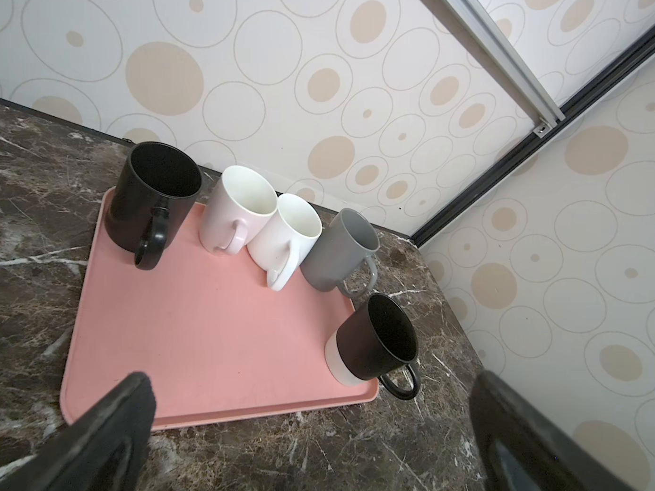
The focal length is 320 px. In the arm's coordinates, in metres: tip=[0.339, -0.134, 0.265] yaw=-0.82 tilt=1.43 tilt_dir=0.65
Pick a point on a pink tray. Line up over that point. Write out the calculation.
Pink tray: at (204, 335)
Where the gripper would land: below the picture
Offset right in the picture ≈ 0.036 m
Offset up in the picture ≈ 0.165 m
Picture right, in the arm's axes = (cos(yaw), sin(yaw)) = (cos(-0.82), sin(-0.82)) = (0.682, -0.731)
Picture up, in the arm's axes = (-sin(yaw), cos(yaw)) = (0.731, 0.682)
Move = offset right × picture right + offset up × picture up = 0.036 × (0.682, -0.731) + 0.165 × (0.731, 0.682) = (0.145, 0.086) m
New position = tip + move = (0.339, -0.134) + (0.145, 0.086) = (0.484, -0.048) m
Length of the move = √(0.145² + 0.086²) = 0.169 m
Lined up to begin with (within 0.02 m)? 0.169 ≥ 0.02, so no
